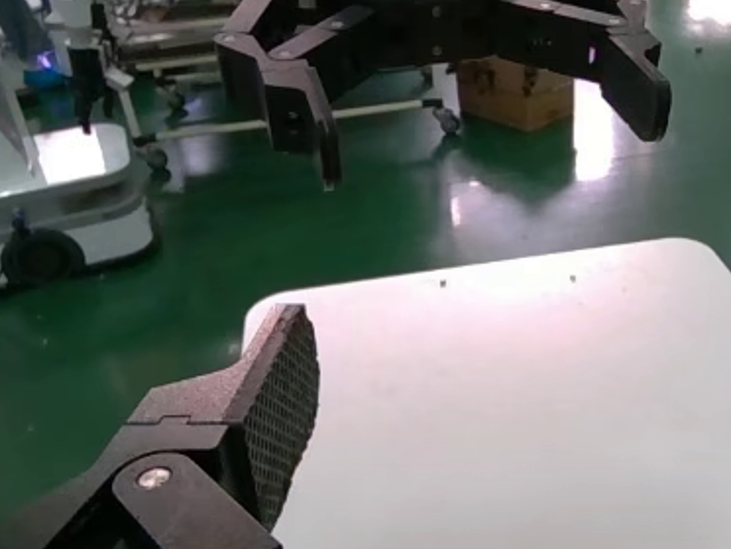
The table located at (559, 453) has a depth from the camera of 69.1 centimetres.
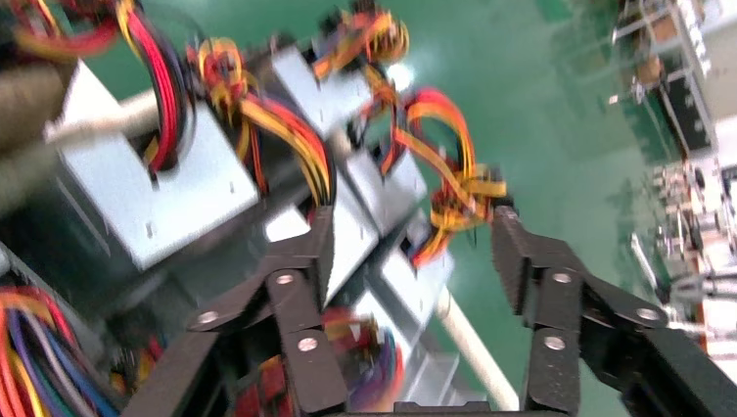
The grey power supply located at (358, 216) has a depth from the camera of 30.9 centimetres.
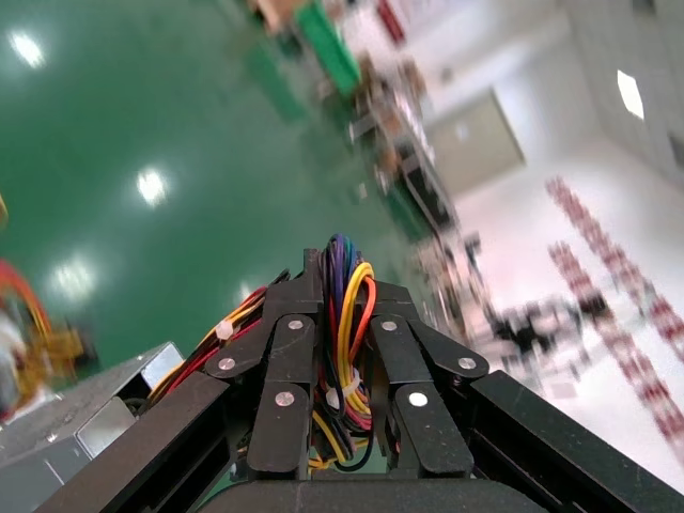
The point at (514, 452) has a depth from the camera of 9.1 centimetres.
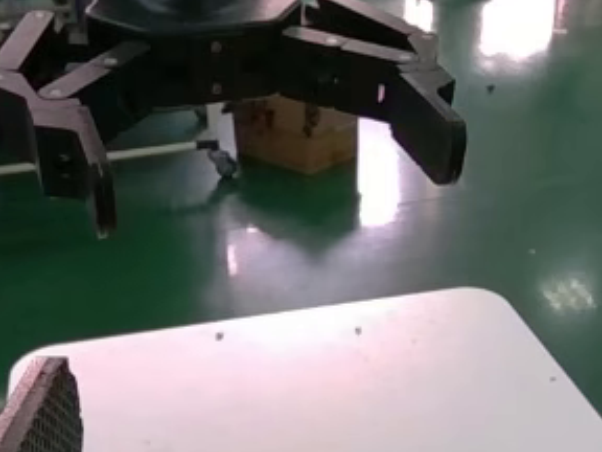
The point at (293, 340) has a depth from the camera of 90.4 centimetres.
